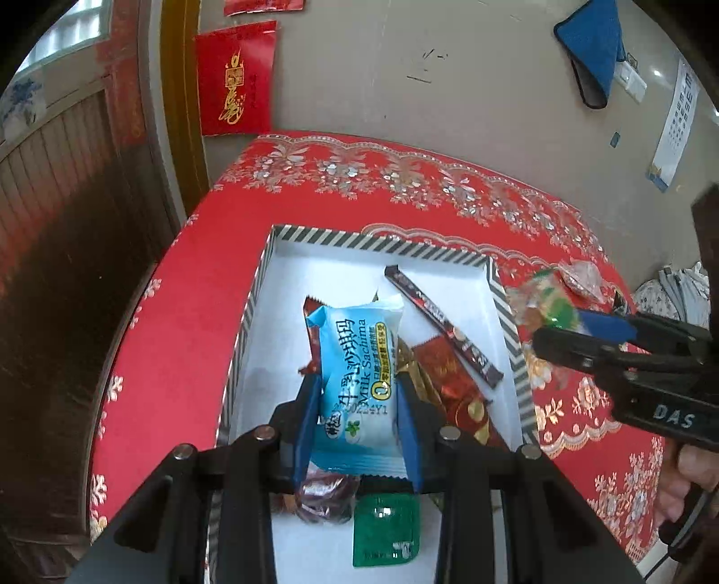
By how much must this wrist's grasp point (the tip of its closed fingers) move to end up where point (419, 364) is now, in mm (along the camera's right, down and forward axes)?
(47, 6, 66)

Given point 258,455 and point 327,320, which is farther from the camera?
point 327,320

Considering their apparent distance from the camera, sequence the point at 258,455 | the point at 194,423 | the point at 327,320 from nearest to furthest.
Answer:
the point at 258,455 < the point at 327,320 < the point at 194,423

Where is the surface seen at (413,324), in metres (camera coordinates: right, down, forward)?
(0.052, 0.014, 0.243)

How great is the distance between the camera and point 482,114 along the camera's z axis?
434 millimetres

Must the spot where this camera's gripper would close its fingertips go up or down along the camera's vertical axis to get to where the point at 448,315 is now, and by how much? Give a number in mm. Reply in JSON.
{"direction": "up", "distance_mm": 29}

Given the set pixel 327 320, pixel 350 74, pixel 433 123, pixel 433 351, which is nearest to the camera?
pixel 327 320

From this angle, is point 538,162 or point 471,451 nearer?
point 471,451

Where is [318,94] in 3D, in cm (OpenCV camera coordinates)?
(-7.4, -43.0, 42.8)

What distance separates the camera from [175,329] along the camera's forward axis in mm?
204

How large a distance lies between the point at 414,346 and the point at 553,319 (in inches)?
4.64

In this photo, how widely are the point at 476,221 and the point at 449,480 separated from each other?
0.40 m

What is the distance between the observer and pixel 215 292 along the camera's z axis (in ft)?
0.77

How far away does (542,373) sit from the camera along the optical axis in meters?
0.24

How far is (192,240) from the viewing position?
26.6 centimetres

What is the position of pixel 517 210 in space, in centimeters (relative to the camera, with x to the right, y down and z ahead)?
(30.8, -18.8, 43.8)

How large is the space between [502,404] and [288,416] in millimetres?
199

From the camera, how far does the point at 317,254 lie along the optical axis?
0.869 ft

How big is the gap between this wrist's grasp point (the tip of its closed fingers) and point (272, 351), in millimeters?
101

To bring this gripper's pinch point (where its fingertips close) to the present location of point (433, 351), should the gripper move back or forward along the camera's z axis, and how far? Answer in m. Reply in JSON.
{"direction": "forward", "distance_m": 0.082}

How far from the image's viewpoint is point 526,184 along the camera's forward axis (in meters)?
0.55

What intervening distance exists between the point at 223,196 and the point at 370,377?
332 millimetres

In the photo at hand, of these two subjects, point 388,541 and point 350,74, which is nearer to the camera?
point 388,541

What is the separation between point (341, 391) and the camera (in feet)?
0.34

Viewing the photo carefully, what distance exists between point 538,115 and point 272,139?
586 millimetres

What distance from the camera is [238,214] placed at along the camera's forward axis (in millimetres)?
300

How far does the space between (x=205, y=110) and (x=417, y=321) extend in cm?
61.2
